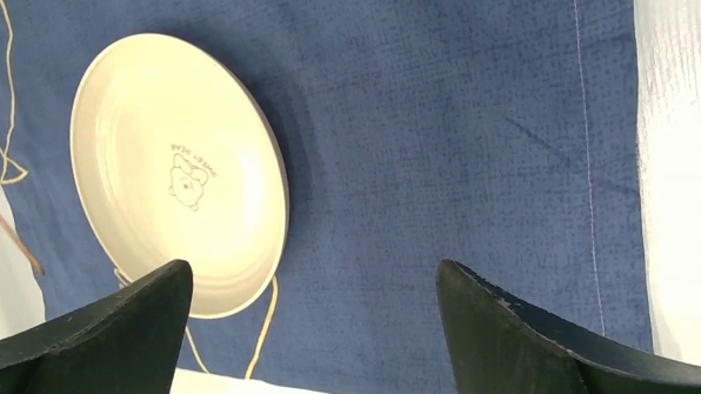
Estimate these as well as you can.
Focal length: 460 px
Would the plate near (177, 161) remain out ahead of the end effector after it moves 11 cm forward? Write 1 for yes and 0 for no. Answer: 1
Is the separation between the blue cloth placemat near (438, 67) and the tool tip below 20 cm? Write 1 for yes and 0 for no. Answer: 1
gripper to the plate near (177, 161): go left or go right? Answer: To reach the plate near (177, 161), the hand has to go left.
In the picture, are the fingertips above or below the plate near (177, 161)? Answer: In the picture, the fingertips are below the plate near (177, 161).
